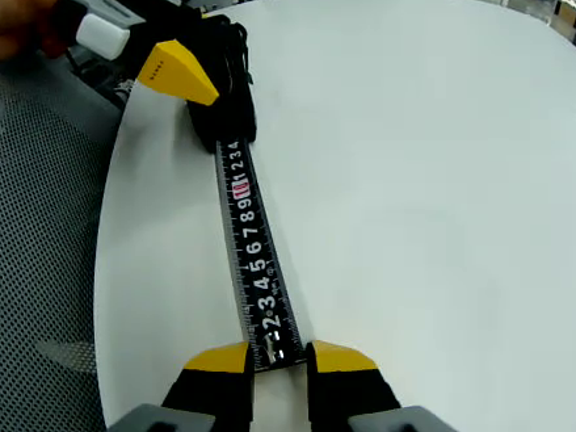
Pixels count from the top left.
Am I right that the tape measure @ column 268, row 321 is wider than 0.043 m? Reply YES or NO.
NO
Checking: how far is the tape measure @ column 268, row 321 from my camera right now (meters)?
0.121
